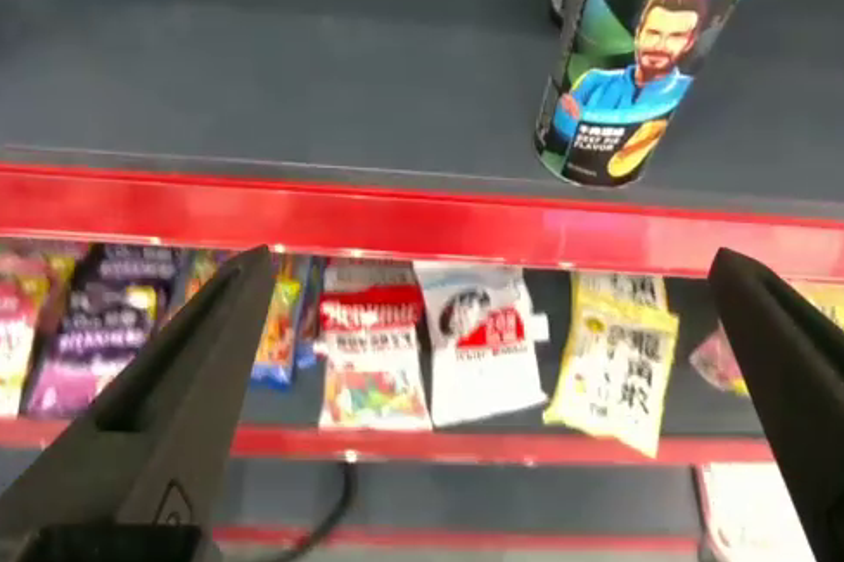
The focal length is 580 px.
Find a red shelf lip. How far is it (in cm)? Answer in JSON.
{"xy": [414, 208], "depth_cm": 30.8}
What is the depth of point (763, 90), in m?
0.380
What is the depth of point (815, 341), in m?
0.102
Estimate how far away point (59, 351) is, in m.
0.668
